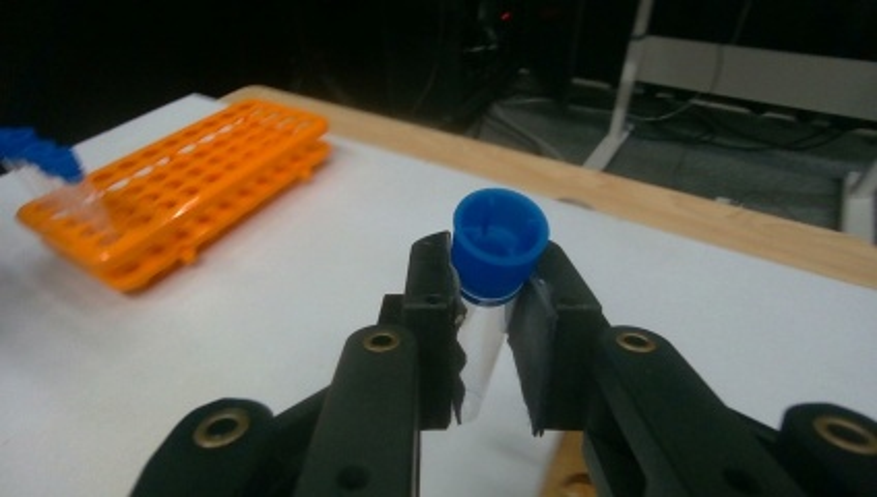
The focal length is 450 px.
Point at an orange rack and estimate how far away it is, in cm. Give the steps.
Pixel: (193, 181)
Edge pixels: (65, 255), (325, 128)
Apparent size = √((325 - 65)² + (255 - 128)²) = 289 px
True size ≈ 23.4 cm
Distance = focal length · true size / apparent size = 450 · 23.4 / 289 = 36.4 cm
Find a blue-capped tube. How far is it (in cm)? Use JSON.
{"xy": [501, 222], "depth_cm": 8.7}
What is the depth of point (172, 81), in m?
1.23
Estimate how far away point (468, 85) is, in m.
1.76
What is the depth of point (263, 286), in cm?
34.4
